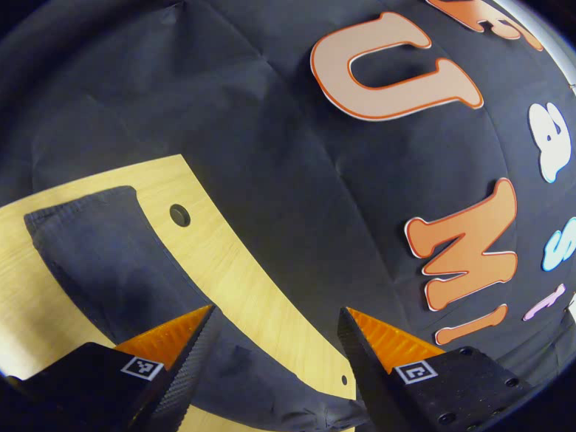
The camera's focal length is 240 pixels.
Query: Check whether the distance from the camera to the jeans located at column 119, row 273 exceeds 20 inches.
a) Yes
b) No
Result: b
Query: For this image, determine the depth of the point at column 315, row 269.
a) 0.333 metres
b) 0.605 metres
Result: b
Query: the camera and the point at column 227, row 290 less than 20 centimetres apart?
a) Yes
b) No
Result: b
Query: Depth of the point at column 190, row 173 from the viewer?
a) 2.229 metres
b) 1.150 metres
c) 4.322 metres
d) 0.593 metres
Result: d
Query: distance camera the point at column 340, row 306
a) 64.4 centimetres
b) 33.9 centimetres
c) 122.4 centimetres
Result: a
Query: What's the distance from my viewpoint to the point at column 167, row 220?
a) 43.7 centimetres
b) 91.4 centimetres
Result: a
